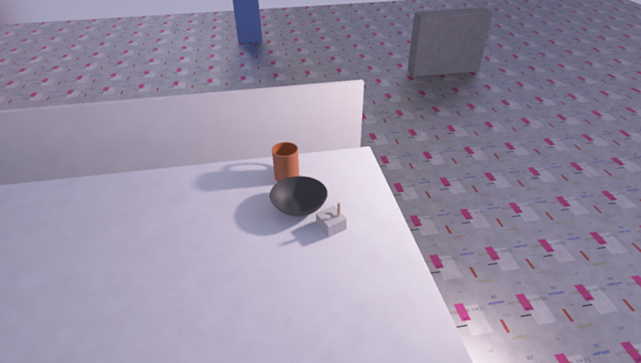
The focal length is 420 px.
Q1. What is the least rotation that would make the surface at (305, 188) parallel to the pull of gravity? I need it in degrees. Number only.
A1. 44

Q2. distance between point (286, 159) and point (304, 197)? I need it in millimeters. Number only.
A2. 120

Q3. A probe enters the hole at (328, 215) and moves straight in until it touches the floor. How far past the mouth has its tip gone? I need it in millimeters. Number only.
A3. 4

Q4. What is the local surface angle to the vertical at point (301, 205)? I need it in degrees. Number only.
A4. 90

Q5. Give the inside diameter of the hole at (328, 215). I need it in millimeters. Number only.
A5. 26

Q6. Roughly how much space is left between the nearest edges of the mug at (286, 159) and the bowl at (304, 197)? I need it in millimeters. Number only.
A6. 30

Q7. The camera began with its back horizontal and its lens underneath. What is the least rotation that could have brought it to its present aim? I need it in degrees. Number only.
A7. 52

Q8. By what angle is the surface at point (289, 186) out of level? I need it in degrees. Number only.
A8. 53

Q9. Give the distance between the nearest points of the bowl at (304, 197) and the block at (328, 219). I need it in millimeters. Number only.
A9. 9

